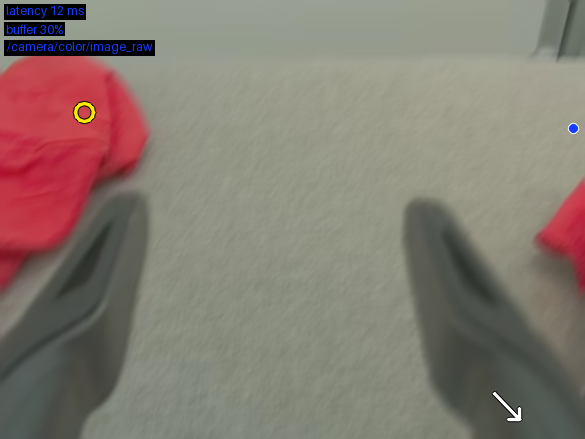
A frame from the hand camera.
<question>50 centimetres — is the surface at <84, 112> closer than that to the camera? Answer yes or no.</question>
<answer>yes</answer>
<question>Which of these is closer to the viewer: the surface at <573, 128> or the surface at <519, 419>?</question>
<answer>the surface at <519, 419></answer>
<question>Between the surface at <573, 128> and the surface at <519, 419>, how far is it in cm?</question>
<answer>roughly 34.8 centimetres</answer>
